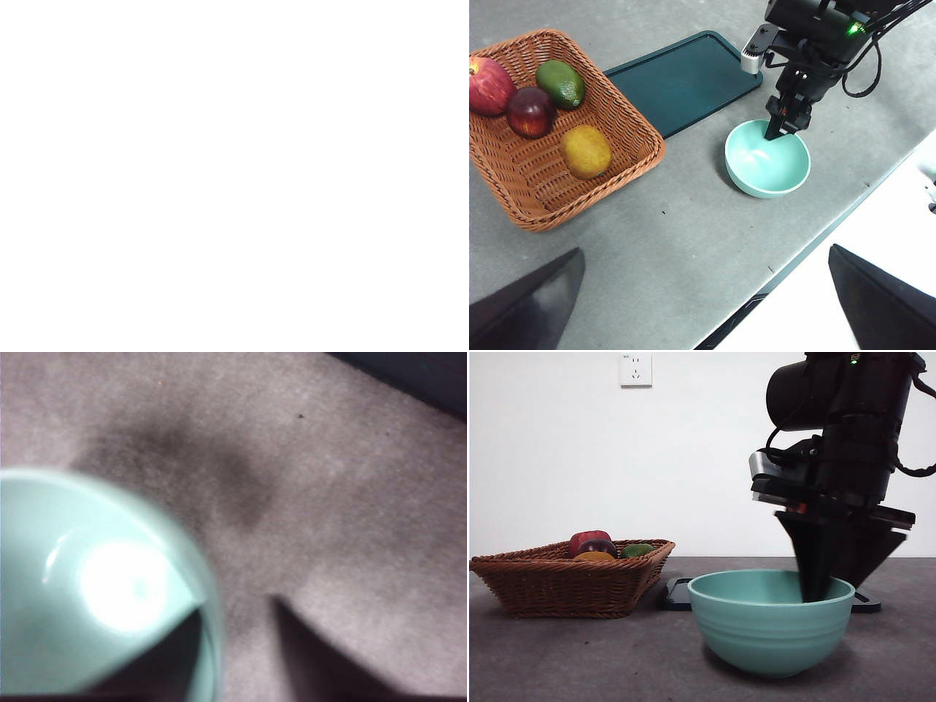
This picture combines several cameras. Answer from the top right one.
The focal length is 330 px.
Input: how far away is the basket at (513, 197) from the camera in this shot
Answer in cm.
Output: Close to 37.0 cm.
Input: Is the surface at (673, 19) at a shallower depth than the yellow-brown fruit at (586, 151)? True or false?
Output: False.
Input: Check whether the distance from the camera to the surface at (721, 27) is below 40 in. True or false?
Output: True.
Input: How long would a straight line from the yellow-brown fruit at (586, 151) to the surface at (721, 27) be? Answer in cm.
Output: Somewhere around 41.3 cm.
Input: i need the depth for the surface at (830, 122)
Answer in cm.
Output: Close to 57.9 cm.
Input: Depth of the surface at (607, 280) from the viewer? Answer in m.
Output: The camera is 0.392 m from the surface at (607, 280).
